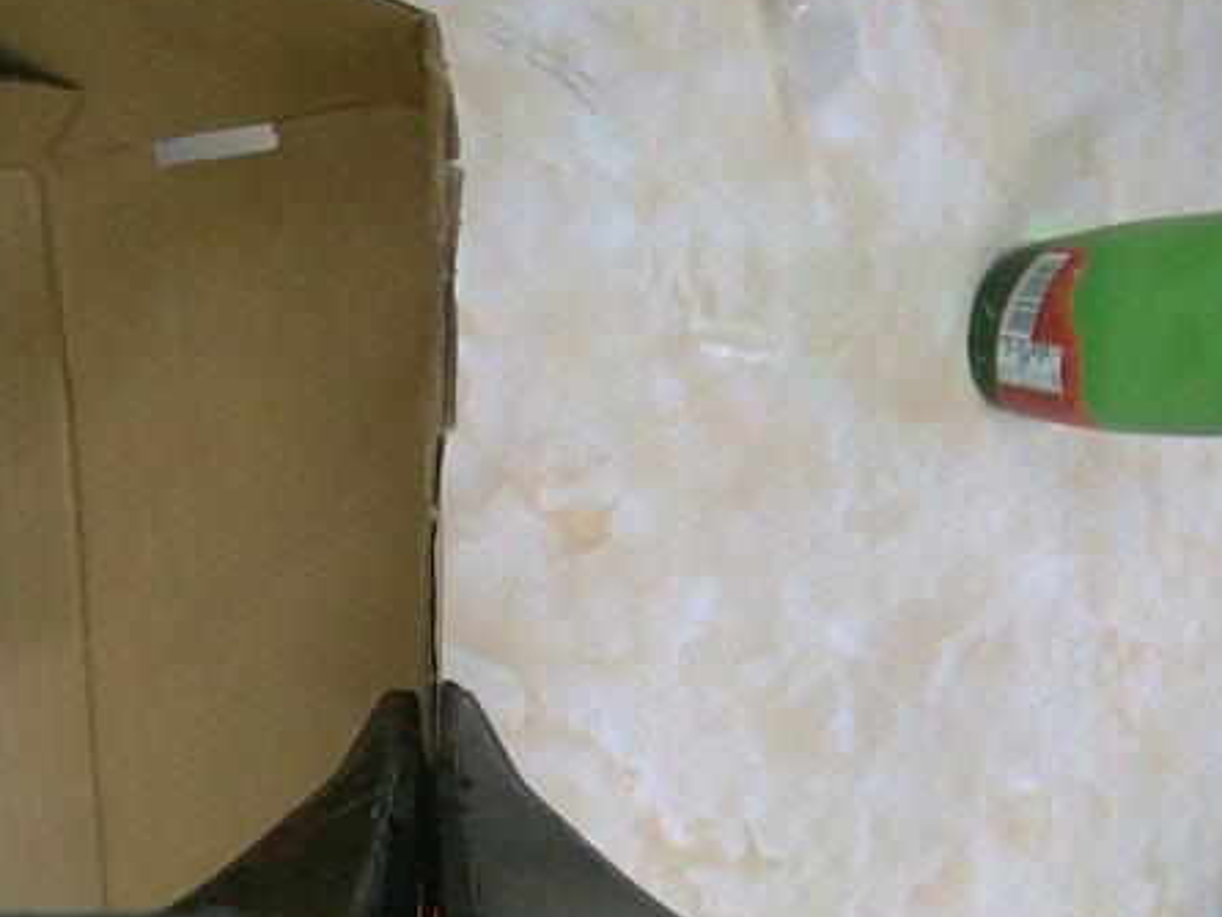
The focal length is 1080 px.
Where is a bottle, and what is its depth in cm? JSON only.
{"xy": [1187, 322], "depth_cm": 31.1}
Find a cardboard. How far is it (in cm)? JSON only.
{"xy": [9, 451], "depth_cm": 20.7}
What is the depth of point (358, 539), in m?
0.189
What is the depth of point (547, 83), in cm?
26.1
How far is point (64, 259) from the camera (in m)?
0.208
